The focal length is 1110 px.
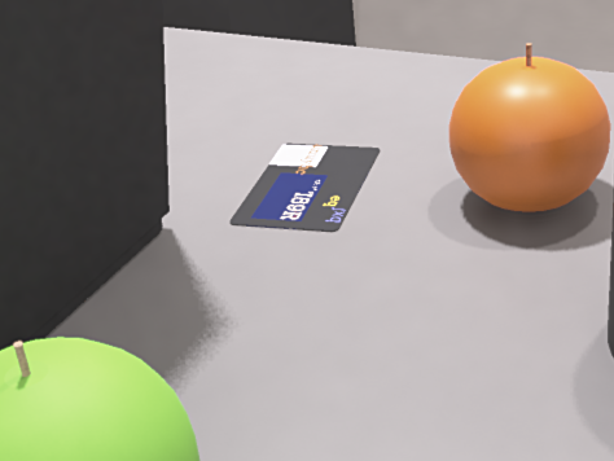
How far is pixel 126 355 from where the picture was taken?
1.081ft

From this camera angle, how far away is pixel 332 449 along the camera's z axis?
1.257ft

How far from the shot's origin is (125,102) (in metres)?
0.46

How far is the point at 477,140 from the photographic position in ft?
1.57

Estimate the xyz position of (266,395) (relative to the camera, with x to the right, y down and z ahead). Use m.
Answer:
(-0.015, 0.061, 0.413)

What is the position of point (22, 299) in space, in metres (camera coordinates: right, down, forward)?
(-0.110, 0.027, 0.436)

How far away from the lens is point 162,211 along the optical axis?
0.52 metres

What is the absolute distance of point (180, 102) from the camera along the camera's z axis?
0.66 meters

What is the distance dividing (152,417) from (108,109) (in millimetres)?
178

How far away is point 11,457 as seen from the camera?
0.953 ft

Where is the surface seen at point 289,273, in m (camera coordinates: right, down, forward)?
(-0.008, 0.019, 0.484)

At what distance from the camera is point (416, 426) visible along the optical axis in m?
0.39

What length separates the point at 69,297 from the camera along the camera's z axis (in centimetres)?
46.6
